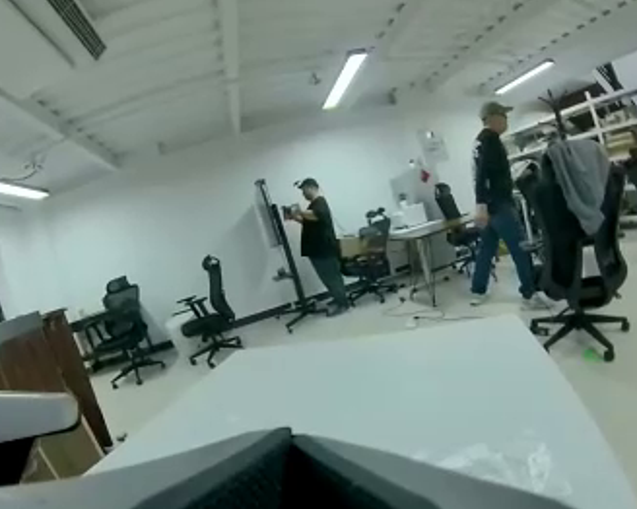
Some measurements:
[request] From the viewpoint of this shot, is pixel (434,100) under 10 m away? Reply YES or NO.
[reply] YES.
[request] Depth to pixel (237,399), please. [metres] Just the number.
[reply] 0.58
[request] Is pixel (346,166) less than 9.2 m away from where the picture was taken? Reply YES or NO.
[reply] YES.
